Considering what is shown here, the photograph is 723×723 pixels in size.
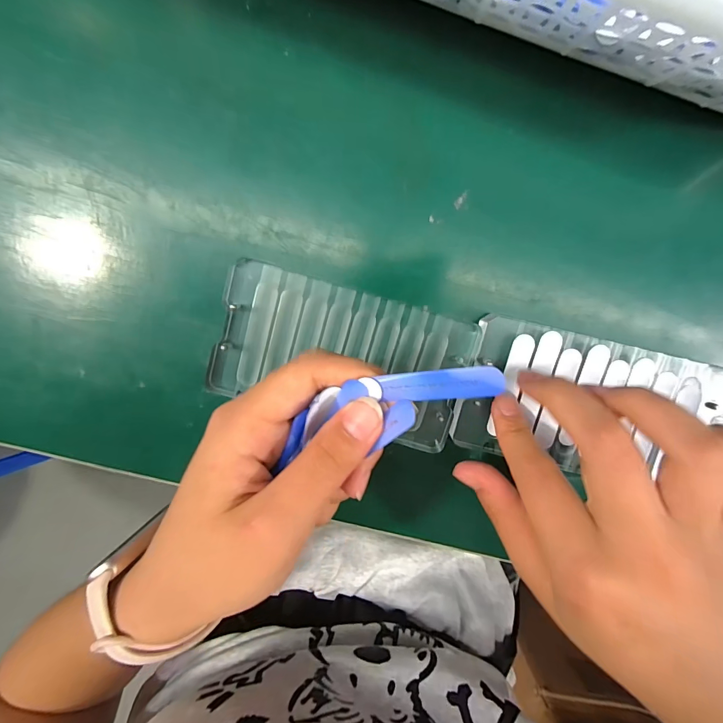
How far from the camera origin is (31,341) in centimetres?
19.7

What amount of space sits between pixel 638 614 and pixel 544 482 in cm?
4.9

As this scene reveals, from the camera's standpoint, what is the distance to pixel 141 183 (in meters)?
0.184

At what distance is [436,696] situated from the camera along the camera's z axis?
8.63 inches

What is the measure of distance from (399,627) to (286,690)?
0.100m

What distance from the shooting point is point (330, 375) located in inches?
5.40

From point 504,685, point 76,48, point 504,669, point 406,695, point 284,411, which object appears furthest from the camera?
point 504,669

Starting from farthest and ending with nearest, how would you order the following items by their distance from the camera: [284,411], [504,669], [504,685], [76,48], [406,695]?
[504,669]
[504,685]
[406,695]
[76,48]
[284,411]

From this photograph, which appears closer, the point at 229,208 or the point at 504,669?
the point at 229,208

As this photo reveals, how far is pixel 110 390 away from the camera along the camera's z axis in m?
0.205

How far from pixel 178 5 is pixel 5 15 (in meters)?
0.077

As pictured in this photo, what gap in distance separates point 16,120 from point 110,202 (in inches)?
2.08

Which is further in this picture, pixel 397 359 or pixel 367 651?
pixel 367 651

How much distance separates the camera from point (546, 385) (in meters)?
0.153

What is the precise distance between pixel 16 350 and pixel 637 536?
0.941ft

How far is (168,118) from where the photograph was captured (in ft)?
0.584

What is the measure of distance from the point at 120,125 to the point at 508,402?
22.4 centimetres

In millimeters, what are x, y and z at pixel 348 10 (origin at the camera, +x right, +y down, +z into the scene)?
(-5, -153, 167)

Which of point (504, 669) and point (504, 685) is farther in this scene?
point (504, 669)

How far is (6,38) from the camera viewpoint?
0.563 ft

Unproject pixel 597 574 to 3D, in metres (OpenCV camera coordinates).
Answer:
(0.081, 0.073, 0.131)

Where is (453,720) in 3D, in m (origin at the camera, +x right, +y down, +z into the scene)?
(0.051, 0.198, 0.211)

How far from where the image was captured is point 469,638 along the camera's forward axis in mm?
302
